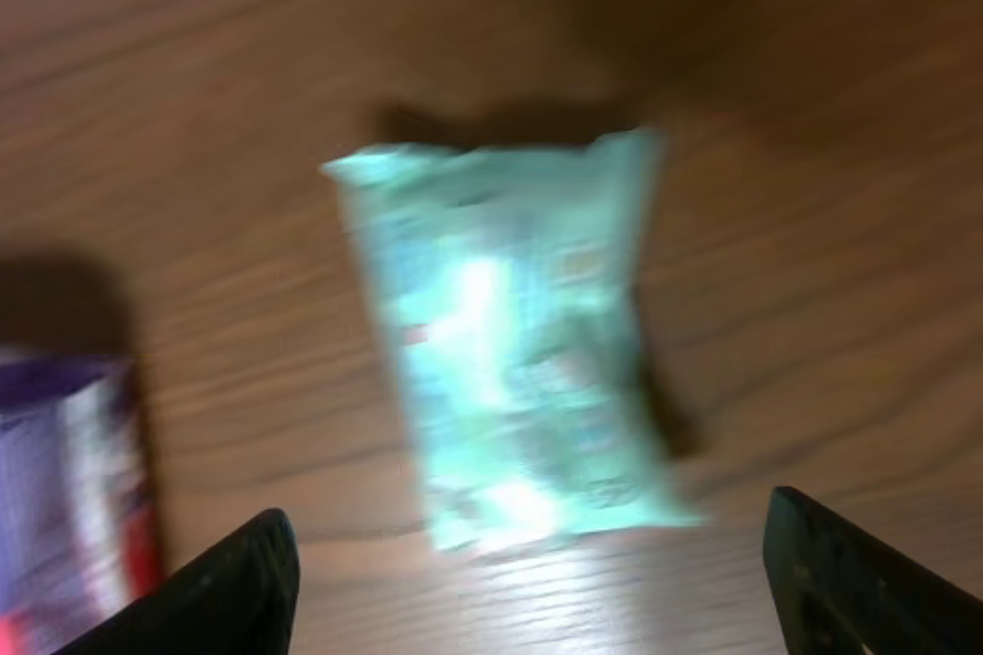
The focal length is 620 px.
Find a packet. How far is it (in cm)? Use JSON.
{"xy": [495, 230], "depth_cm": 15.6}
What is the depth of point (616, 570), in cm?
20.5
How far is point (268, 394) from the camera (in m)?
0.212
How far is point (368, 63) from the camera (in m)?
0.183
